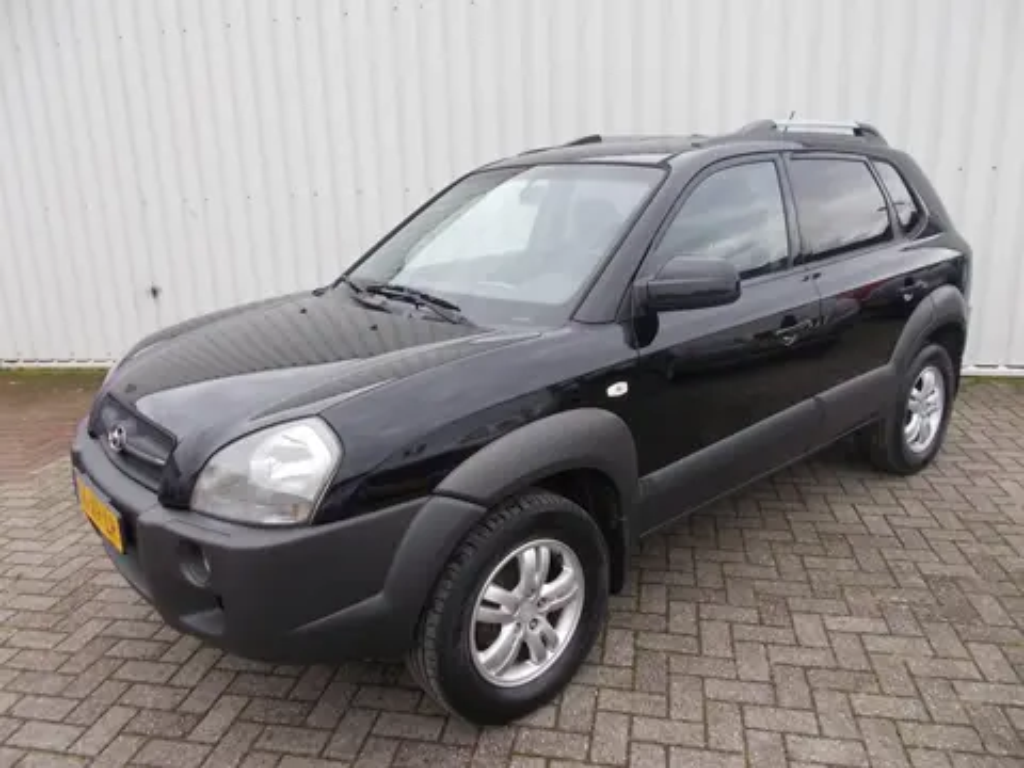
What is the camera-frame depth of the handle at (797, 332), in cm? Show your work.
Edges: (777, 338), (818, 323)
Actual size across the view ≈ 16.0 cm
Size in the image = √((818 − 777)² + (338 − 323)²) = 44 px
Focal length ≈ 770 px
Depth = focal length × actual size ÷ size in the image = 770 × 16.0 ÷ 44 = 280.0 cm
